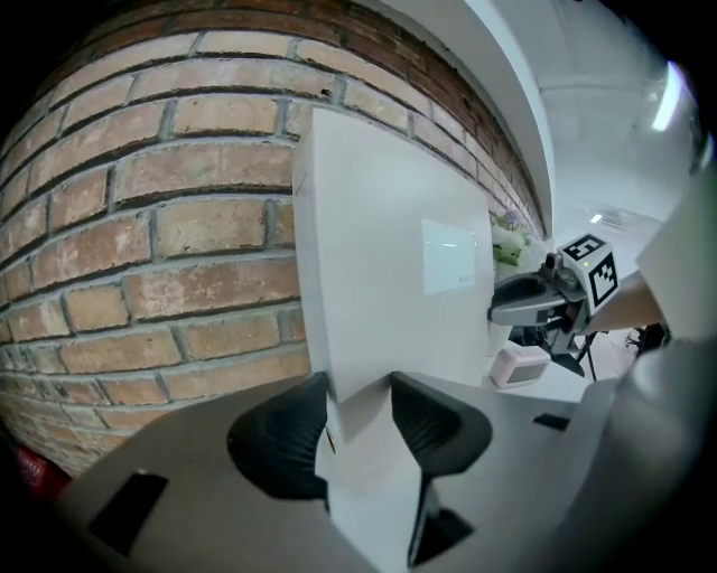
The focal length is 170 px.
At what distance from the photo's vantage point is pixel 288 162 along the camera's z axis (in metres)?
0.145

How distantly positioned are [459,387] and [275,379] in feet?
0.742

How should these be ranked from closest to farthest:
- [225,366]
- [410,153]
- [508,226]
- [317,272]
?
[317,272] → [410,153] → [225,366] → [508,226]

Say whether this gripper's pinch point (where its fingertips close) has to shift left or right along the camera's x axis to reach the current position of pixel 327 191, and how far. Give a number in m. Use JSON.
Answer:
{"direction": "left", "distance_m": 0.024}

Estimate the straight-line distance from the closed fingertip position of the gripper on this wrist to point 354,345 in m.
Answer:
0.029

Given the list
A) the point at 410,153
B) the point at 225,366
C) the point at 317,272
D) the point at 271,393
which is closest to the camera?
the point at 271,393

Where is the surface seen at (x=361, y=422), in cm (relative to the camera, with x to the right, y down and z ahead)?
(0.2, 9.1, 9.6)

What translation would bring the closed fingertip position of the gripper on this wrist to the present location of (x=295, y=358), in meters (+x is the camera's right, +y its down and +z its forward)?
(-0.092, 0.042, 0.100)

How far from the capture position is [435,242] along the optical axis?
0.380ft

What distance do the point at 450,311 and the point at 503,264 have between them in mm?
343

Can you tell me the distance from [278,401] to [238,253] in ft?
0.485

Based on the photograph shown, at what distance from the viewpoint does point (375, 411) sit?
0.326 ft

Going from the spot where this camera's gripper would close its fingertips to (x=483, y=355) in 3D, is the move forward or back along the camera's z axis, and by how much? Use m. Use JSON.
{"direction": "forward", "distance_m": 0.051}

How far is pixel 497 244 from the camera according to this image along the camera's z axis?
309 millimetres

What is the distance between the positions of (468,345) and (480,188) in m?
0.428

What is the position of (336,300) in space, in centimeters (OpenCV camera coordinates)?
(-1.1, 0.7, 8.7)

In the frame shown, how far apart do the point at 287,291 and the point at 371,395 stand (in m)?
0.139

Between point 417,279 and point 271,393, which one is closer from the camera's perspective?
point 271,393

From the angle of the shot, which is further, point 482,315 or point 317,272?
point 482,315

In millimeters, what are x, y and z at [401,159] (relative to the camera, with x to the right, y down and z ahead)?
(31, -91, 102)

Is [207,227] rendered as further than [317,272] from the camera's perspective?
Yes

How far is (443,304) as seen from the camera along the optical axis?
0.398 ft

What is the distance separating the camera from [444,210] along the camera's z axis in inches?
4.73

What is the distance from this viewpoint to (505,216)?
309 millimetres

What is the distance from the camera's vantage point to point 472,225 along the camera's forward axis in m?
0.139

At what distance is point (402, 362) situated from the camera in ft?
0.349

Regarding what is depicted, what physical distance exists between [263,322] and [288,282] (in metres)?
0.055
